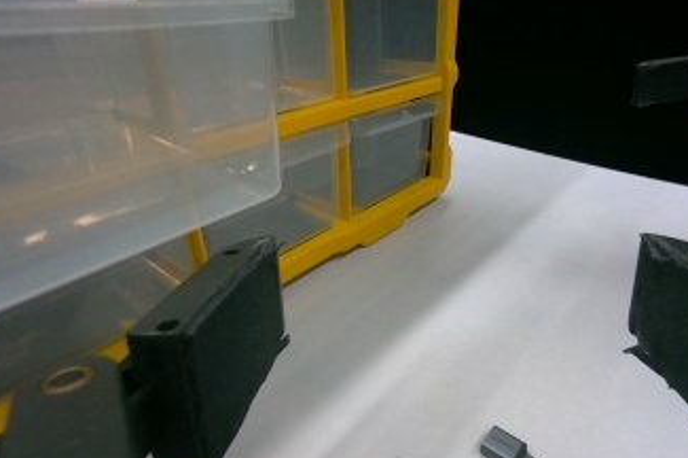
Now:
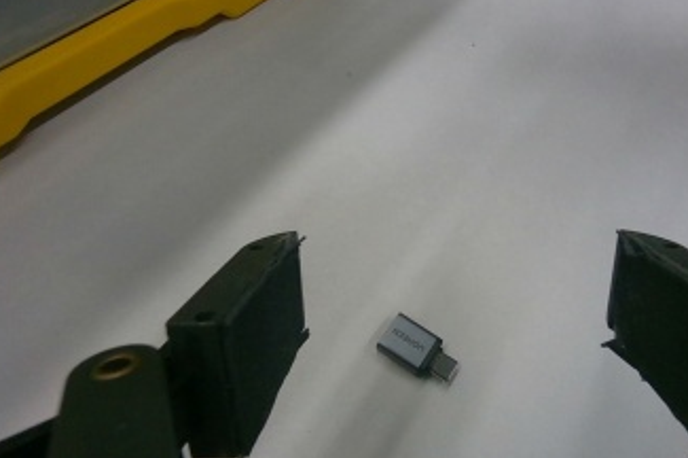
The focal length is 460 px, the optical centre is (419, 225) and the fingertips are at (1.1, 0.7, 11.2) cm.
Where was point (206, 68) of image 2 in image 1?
[350, 276]
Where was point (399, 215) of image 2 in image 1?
[487, 365]
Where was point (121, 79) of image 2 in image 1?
[298, 282]
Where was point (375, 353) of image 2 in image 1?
[479, 455]
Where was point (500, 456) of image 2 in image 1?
out of view
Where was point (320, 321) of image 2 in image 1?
[439, 432]
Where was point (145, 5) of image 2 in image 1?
[321, 238]
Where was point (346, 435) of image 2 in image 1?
out of view
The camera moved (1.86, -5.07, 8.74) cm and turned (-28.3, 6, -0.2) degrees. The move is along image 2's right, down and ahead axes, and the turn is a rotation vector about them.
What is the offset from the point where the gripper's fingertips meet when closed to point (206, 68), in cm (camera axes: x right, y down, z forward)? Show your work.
In image 1: (350, 276)
Lens distortion: small
With the camera's turn undone = (350, 276) rotated by (28.3, -6, 0.2) degrees = (292, 37)
Shift in x = 292 - 206 = 86 px
Pixels from centre = 292 - 419 = -127 px
Depth = (focal length * move right - pixels from centre * move ahead) / shift = (460 * 1.86 - (-127) * 8.74) / 86 = (855.6 - (-1109.98)) / 86 = 1965.58 / 86 = 22.9 cm
Right of the camera = (x - centre x) * depth / focal length = (206 - 419) * 22.9 / 460 = -10.6 cm
Down from the camera = (y - centre y) * depth / focal length = (68 - 225) * 22.9 / 460 = -7.8 cm
From the fingertips = (right, down, depth) - fingertips = (-10.6, -7.8, 22.9) - (1.1, 0.7, 11.2) = (-11.7, -8.5, 11.7) cm
If I closed now, would that point be between the fingertips? no
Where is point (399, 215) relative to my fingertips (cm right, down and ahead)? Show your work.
In image 1: (487, 365)
Lens distortion: small
With the camera's turn undone = (487, 365) rotated by (28.3, -6, 0.2) degrees = (436, 132)
Shift in y = 132 - 215 = -83 px
Pixels from centre = 132 - 225 = -93 px
Depth = (focal length * move down - pixels from centre * move ahead) / shift = (460 * (-5.07) - (-93) * 8.74) / (-83) = (-2332.2 - (-812.82)) / (-83) = -1519.38 / (-83) = 18.3 cm
Right of the camera = (x - centre x) * depth / focal length = (399 - 419) * 18.3 / 460 = -0.8 cm
Down from the camera = (y - centre y) * depth / focal length = (215 - 225) * 18.3 / 460 = -0.4 cm
From the fingertips = (right, down, depth) - fingertips = (-0.8, -0.4, 18.3) - (1.1, 0.7, 11.2) = (-1.9, -1.1, 7.1) cm
If I closed now, would that point be between the fingertips? no
